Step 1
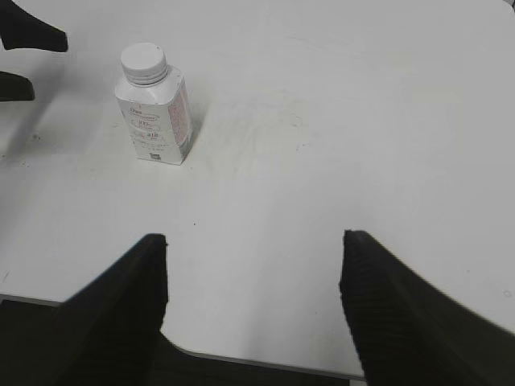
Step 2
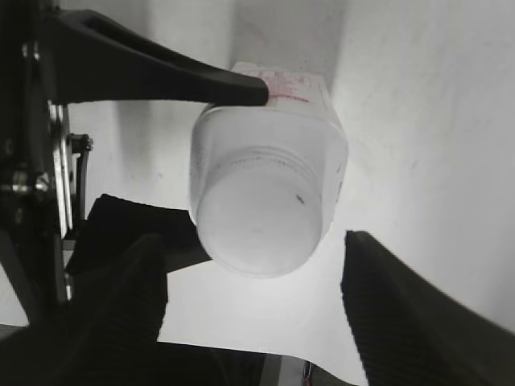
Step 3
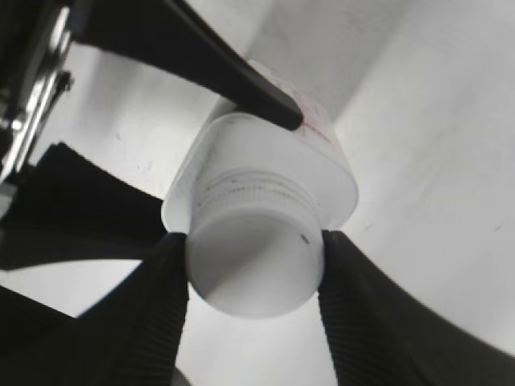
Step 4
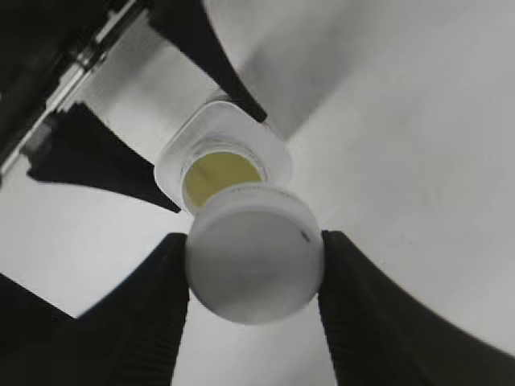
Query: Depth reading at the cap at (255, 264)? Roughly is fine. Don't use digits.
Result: Ten centimetres.
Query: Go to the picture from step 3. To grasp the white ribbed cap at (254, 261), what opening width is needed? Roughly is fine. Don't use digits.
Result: Four centimetres.
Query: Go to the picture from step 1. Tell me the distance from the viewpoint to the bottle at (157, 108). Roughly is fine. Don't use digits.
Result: Thirty-seven centimetres.
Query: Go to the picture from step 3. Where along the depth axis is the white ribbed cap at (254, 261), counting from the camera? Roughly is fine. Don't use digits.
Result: Ten centimetres.
